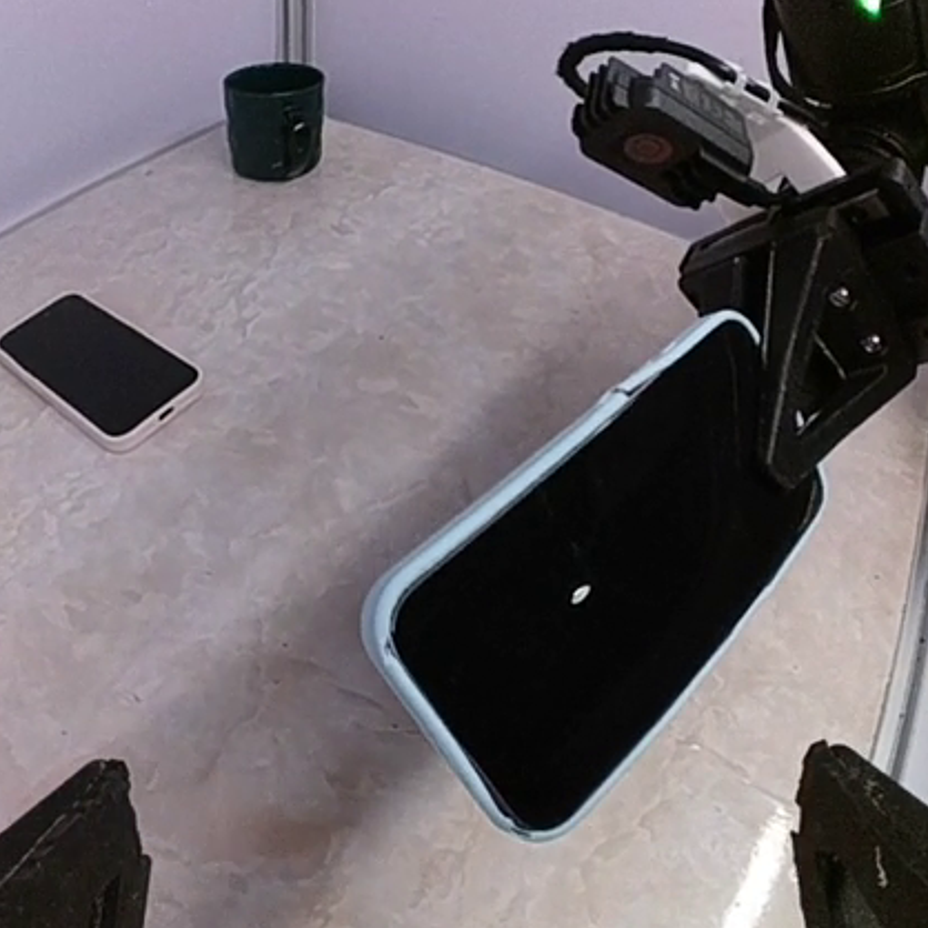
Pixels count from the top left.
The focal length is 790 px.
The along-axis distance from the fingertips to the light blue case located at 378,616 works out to 5.7 cm.
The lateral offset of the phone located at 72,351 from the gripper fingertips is 24.1 cm to the left.
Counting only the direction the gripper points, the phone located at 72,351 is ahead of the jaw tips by 36.3 cm.
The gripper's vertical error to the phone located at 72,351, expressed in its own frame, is 7.4 cm down.
